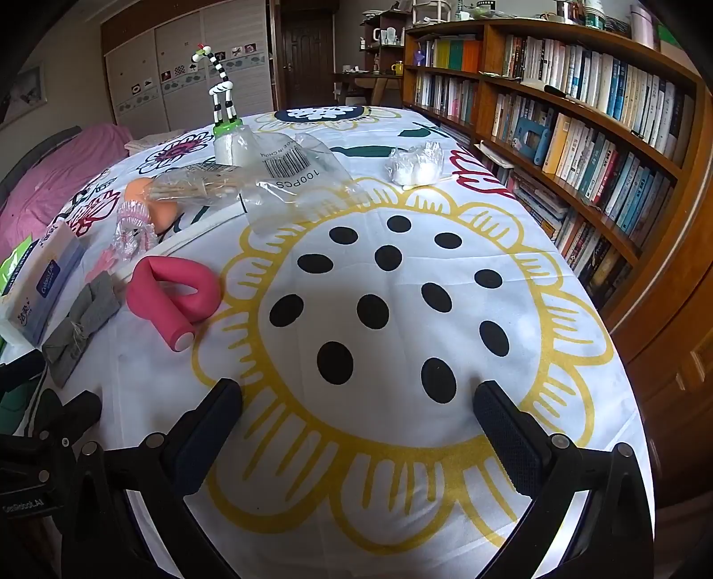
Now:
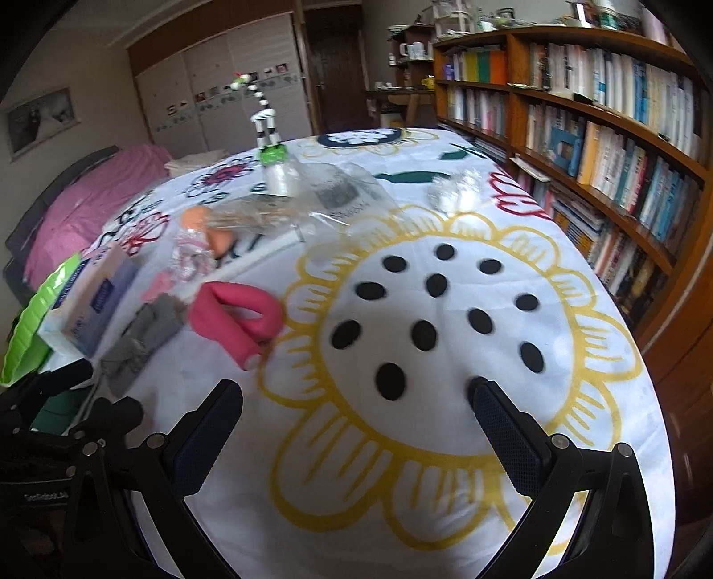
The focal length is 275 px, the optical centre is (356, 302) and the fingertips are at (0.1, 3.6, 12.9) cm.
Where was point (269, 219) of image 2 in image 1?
[215, 190]
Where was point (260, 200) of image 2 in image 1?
[206, 169]
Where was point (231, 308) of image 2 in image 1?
[167, 284]
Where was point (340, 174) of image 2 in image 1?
[291, 143]
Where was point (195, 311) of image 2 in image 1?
[132, 289]
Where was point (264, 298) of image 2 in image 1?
[201, 273]
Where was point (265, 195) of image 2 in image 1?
[211, 165]
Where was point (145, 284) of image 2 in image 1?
[91, 264]
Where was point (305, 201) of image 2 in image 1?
[253, 170]
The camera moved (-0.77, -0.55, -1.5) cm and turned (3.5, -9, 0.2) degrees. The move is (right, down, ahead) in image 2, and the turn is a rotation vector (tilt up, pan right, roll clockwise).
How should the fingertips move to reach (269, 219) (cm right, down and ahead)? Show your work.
Same point in image 1: (215, 190)
Lens distortion: too large to triangulate
Estimated depth ≈ 21.5 cm
Right of the camera ≈ -7.3 cm
Down from the camera ≈ -6.9 cm
From the fingertips = (right, down, depth) - fingertips = (-7.3, -6.9, 21.5) - (0.1, 3.6, 12.9) = (-7.4, -10.5, 8.6) cm
Would closing now pinch that exact spot? no
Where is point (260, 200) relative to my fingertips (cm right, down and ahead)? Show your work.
Same point in image 1: (206, 169)
Lens distortion: too large to triangulate
Estimated depth ≈ 20.0 cm
Right of the camera ≈ -7.7 cm
Down from the camera ≈ -8.2 cm
From the fingertips = (right, down, depth) - fingertips = (-7.7, -8.2, 20.0) - (0.1, 3.6, 12.9) = (-7.8, -11.8, 7.1) cm
Would closing now pinch that exact spot? no
